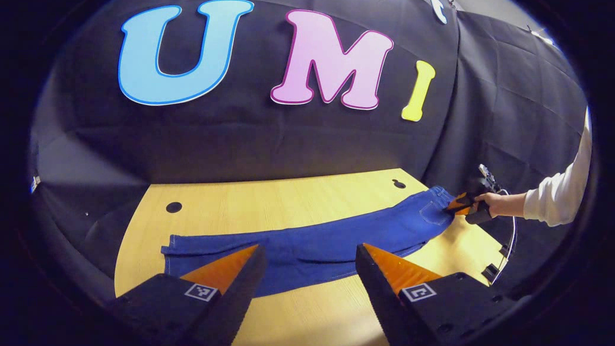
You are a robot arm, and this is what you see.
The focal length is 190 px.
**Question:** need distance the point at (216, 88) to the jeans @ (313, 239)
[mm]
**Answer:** 492

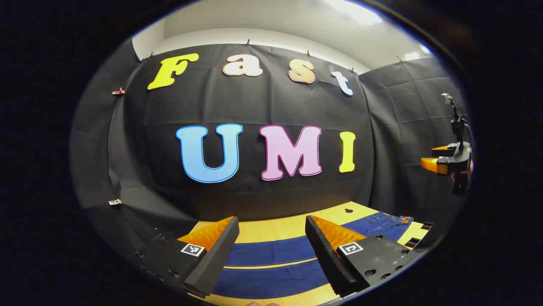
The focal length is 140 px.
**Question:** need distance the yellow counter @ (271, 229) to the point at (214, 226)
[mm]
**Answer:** 635

